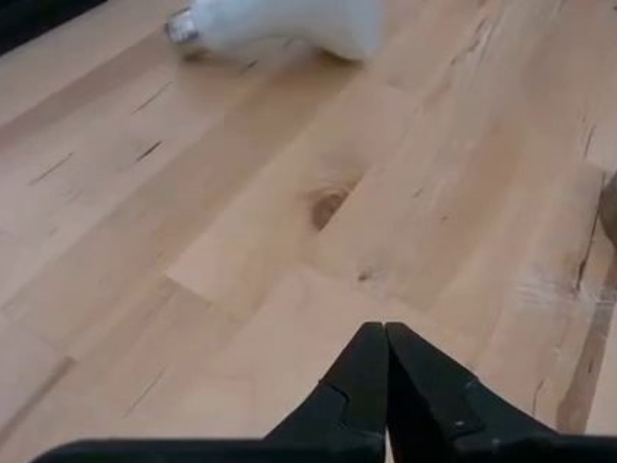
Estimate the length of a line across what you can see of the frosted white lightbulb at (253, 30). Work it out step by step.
Real size ≈ 13.4 cm
Opposite edges: (166, 30), (380, 30)
Apparent size = 380 - 166 = 214 px
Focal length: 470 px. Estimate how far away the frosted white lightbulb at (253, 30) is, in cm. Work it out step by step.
Distance = focal length * real size / apparent size = 470 * 13.4 / 214 = 29.4 cm
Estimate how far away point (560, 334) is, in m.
0.20
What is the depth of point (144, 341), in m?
0.18
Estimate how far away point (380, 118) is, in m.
0.27
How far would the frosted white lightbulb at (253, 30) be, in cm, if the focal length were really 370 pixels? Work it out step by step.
Distance = focal length * real size / apparent size = 370 * 13.4 / 214 = 23.2 cm
